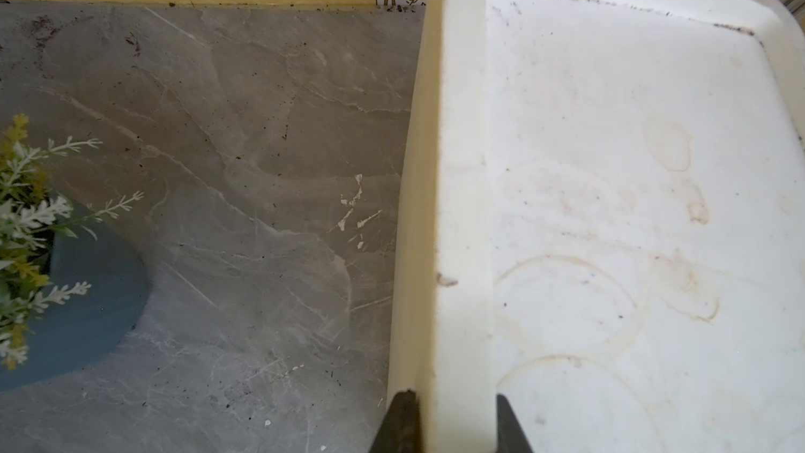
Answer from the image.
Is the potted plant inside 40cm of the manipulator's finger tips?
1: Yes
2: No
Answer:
1: Yes
